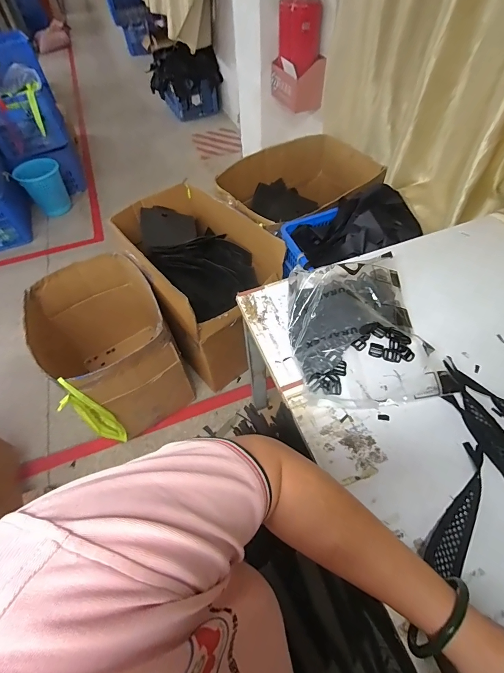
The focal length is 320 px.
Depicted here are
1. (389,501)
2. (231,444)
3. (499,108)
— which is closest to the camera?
(231,444)

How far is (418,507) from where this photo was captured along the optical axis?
490 mm

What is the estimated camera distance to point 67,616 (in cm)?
13.8

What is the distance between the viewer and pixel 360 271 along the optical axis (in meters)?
0.752

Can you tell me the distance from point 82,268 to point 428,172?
1.309 metres

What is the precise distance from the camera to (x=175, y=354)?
1107mm

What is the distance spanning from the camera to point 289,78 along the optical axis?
1.597 metres

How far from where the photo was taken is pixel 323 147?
1.524 meters

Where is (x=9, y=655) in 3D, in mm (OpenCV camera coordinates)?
(-92, 121, 123)

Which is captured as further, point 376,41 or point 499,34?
point 376,41

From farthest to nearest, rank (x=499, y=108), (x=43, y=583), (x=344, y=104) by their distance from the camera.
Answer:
(x=344, y=104)
(x=499, y=108)
(x=43, y=583)

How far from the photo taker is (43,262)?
192.0 centimetres

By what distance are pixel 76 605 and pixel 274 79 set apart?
208.2cm

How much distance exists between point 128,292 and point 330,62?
135.5 cm

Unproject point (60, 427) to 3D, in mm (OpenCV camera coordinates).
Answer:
(-811, 384, 1371)

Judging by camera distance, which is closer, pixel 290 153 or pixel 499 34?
pixel 499 34

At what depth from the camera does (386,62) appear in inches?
43.90

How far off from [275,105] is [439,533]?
1.971m

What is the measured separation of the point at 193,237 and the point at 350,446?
1.065 meters

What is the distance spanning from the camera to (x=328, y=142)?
149.0 cm

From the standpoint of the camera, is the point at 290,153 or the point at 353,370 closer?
the point at 353,370

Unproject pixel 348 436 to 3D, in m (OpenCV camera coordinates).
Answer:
(0.167, 0.172, 0.559)

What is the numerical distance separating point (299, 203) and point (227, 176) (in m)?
0.432
